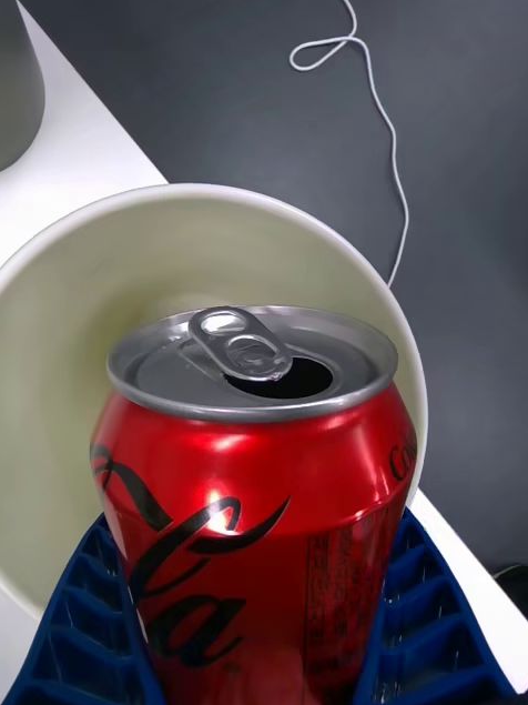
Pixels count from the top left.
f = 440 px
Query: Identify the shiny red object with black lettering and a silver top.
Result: an opened soda can
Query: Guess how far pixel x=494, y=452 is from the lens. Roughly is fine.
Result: 4ft
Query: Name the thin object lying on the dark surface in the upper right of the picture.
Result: a white cord
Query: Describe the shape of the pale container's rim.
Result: The pale container's rim is round.
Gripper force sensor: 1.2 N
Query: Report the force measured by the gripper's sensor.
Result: The gripper's force sensor reads 1.2 N.
